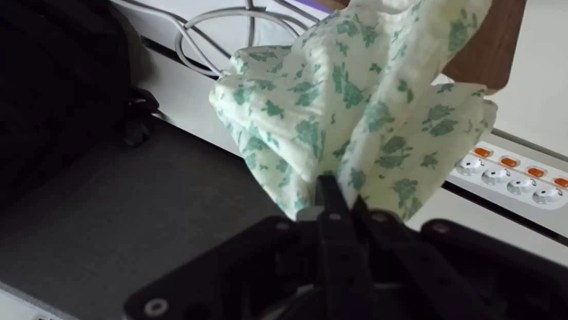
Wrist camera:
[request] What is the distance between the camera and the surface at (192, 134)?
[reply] 78.9 centimetres.
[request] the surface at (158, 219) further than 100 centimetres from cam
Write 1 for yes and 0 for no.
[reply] 0
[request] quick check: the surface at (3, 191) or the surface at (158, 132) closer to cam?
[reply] The surface at (3, 191).
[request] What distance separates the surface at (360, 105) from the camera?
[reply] 16.9 centimetres.
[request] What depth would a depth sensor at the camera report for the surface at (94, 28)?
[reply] 61.5 centimetres.
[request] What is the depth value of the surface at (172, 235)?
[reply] 65.6 centimetres.
